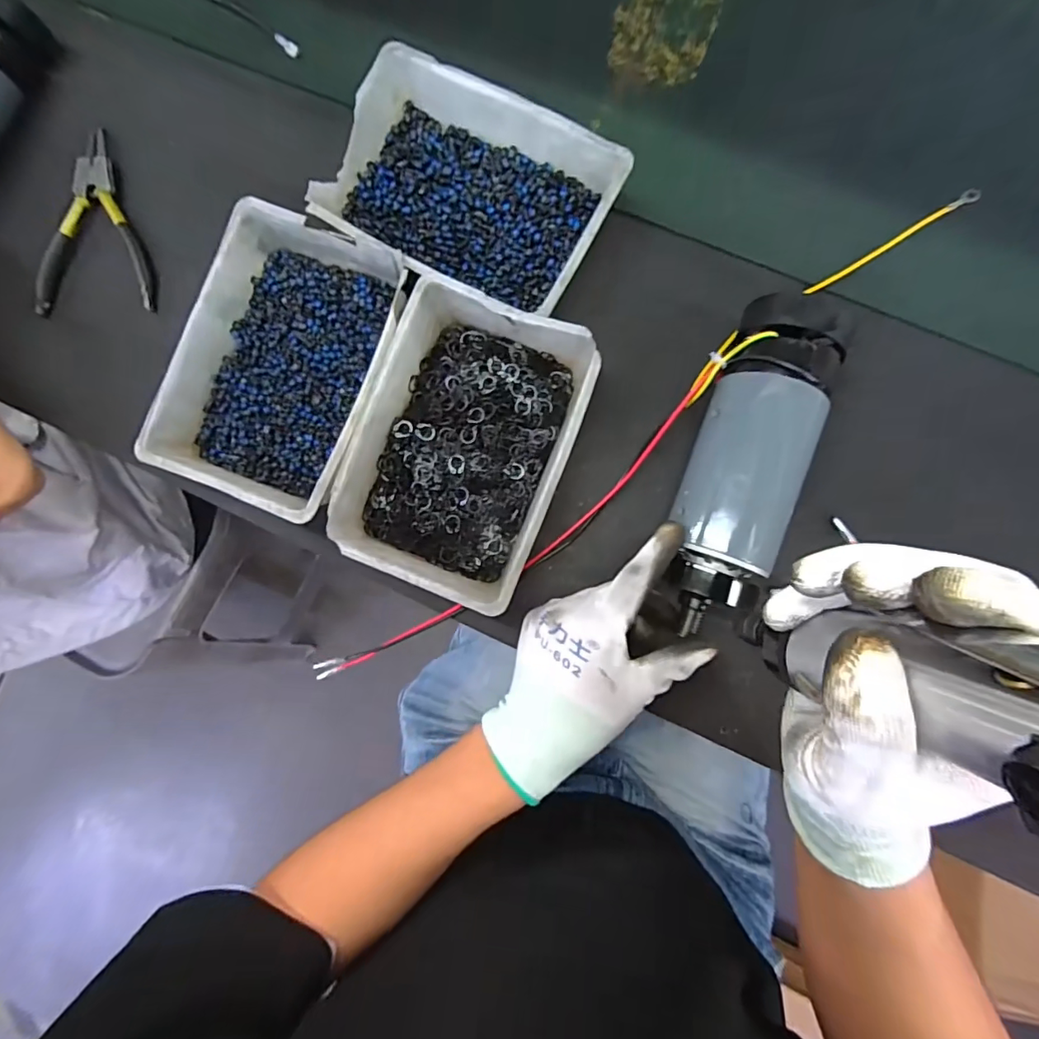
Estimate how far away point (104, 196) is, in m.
0.407
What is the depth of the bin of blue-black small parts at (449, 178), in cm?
38.0
